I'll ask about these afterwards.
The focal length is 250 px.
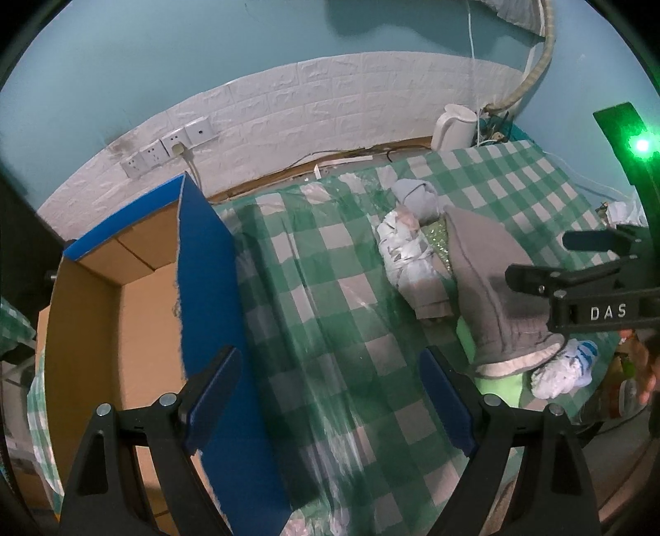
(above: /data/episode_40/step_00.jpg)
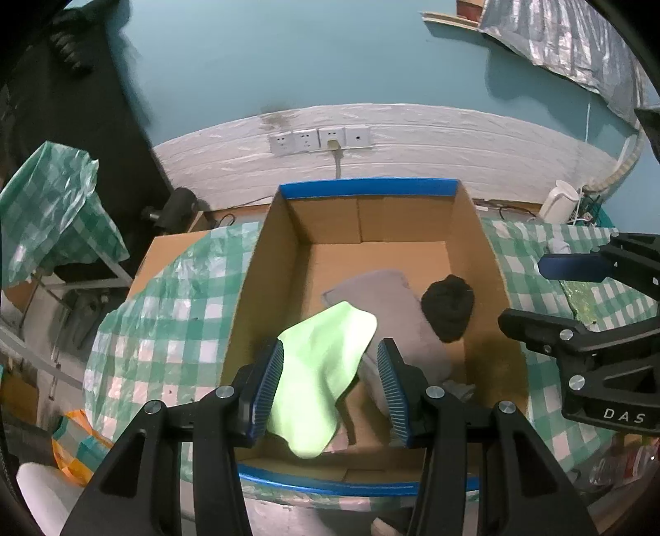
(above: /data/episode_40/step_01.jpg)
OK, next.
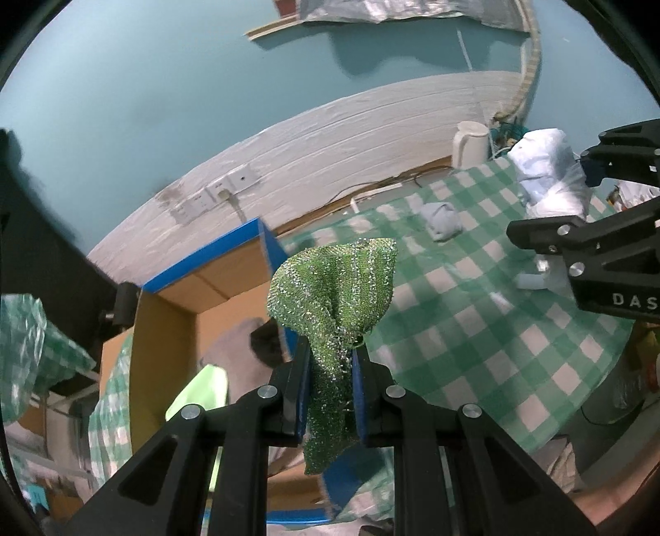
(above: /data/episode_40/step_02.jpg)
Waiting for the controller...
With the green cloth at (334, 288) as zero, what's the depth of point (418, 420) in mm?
About -59mm
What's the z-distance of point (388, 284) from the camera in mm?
About 122mm
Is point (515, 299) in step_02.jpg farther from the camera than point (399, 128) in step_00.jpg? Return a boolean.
False
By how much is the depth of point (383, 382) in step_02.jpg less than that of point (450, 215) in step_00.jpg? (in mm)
185mm
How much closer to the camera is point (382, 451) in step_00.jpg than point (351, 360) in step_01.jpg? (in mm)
69mm
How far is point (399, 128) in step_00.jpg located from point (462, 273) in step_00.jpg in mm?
About 819mm
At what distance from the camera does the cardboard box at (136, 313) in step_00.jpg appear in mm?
About 260mm
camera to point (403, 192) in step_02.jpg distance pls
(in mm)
About 940mm
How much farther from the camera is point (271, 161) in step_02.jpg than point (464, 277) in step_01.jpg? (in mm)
498mm
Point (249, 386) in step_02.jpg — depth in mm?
About 236mm
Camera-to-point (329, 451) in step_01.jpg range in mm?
About 196mm
